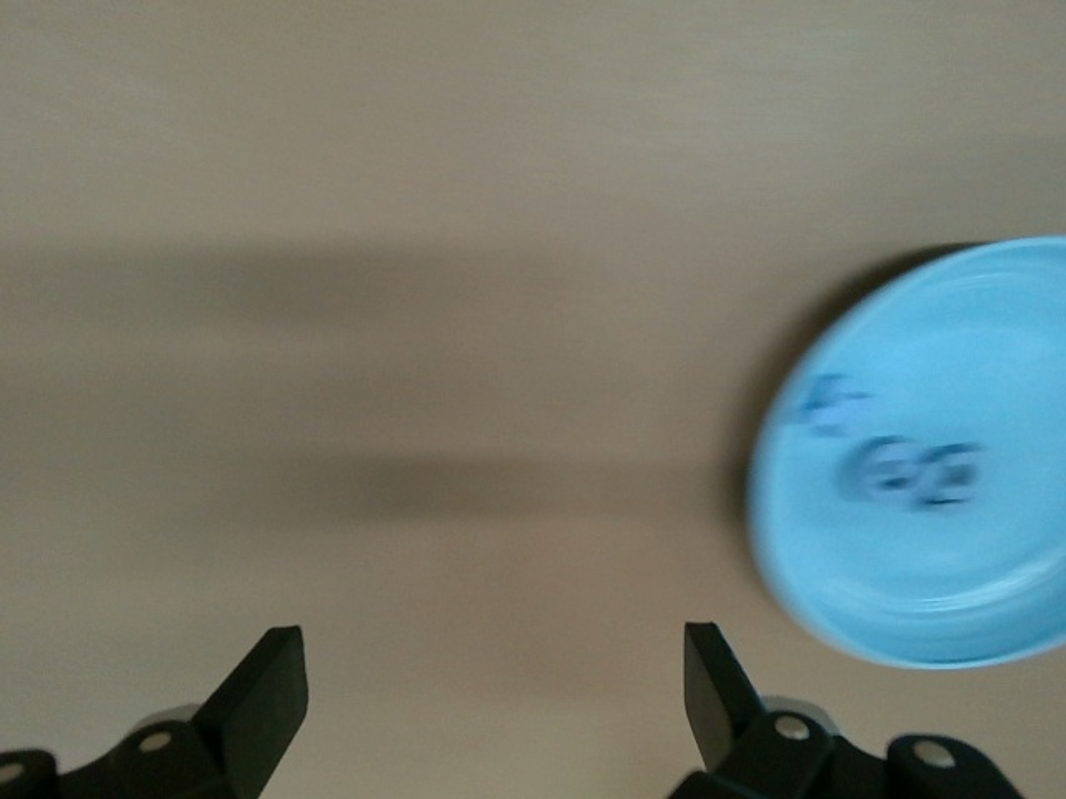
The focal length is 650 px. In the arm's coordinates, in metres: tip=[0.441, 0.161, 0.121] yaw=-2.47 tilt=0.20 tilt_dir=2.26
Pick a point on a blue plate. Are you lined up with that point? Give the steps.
Blue plate: pixel (908, 498)
Spot straight below the gripper: (507, 448)
Offset right in the image ≈ 0.182 m
Offset up in the image ≈ -0.026 m
Image right, in the arm's axes = (cos(yaw), sin(yaw)) = (cos(-2.47), sin(-2.47)) = (-0.783, -0.622)
Image up, in the arm's axes = (-sin(yaw), cos(yaw)) = (0.622, -0.783)
Move = offset right × image right + offset up × image up = 0.182 × (-0.783, -0.622) + (-0.026) × (0.622, -0.783) = (-0.159, -0.093) m
Goal = tip + move = (0.441, 0.161) + (-0.159, -0.093) = (0.282, 0.068) m
Distance to move = √((-0.159)² + (-0.093)²) = 0.184 m
Lined up (within 0.02 m)? 0.184 ≥ 0.02, so no
